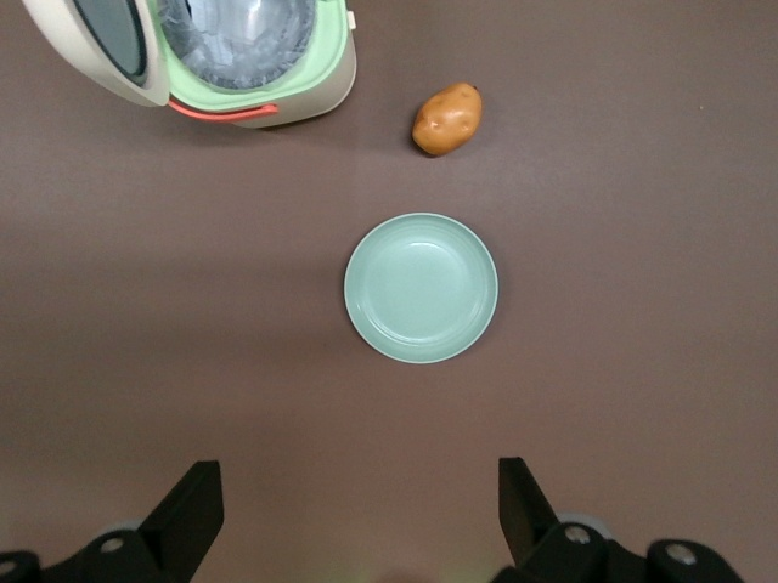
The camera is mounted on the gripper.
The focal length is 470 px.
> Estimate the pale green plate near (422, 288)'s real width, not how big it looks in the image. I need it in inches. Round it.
Something like 8 inches.
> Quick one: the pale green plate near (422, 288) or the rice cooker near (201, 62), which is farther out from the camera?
I think the pale green plate.
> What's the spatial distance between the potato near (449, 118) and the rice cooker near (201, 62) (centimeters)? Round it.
The distance is about 27 centimeters.
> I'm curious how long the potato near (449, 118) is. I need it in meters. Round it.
It measures roughly 0.09 meters.
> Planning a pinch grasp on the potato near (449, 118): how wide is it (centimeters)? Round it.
Best guess: 6 centimeters.
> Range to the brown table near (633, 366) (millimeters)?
648 millimeters, roughly.
